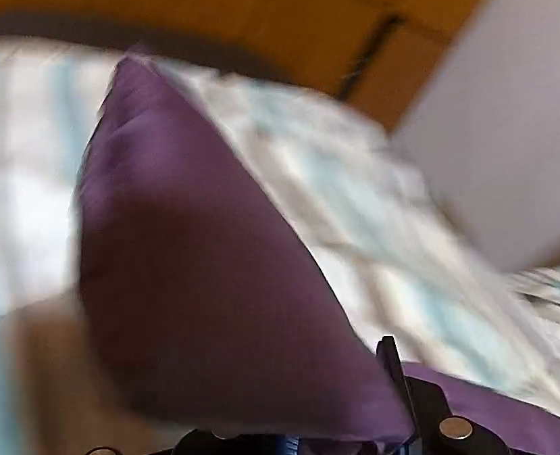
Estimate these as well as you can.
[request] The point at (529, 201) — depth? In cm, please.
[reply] 114.9cm
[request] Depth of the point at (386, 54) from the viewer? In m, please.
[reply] 1.210m
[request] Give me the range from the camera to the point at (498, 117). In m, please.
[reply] 1.226m
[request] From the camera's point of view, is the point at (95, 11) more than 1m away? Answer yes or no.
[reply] no
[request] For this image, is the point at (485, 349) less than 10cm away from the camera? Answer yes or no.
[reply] no
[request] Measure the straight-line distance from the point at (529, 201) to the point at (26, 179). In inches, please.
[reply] 51.7in
